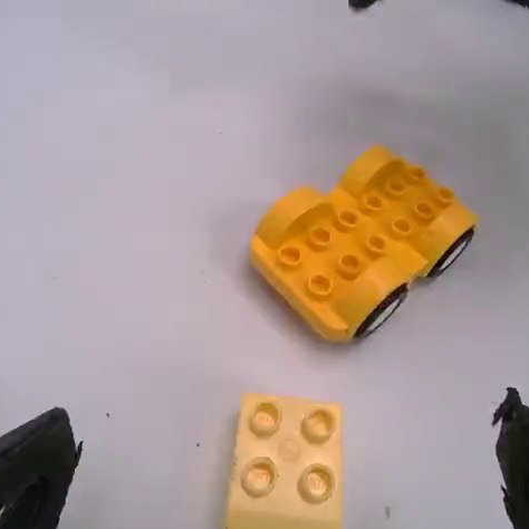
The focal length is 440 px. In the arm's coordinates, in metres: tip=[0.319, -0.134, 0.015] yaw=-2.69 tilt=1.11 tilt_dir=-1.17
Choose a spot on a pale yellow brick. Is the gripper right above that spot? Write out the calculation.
Pale yellow brick: at (287, 452)
Going straight down, the gripper lands at: (277, 468)
Gap right in the image: about 0.004 m
Gap up in the image: about 0.005 m
Image right, in the arm's axes = (cos(yaw), sin(yaw)) = (cos(-2.69), sin(-2.69)) = (-0.900, -0.436)
Image up, in the arm's axes = (-sin(yaw), cos(yaw)) = (0.436, -0.900)
Move = gap right * image right + gap up * image up = 0.004 * (-0.900, -0.436) + 0.005 * (0.436, -0.900) = (-0.001, -0.006) m
Target = tip + move = (0.319, -0.134) + (-0.001, -0.006) = (0.318, -0.140) m
Length of the move = sqrt((-0.001)^2 + (-0.006)^2) = 0.006 m
Lined up (within 0.02 m)? 0.006 < 0.02, so yes
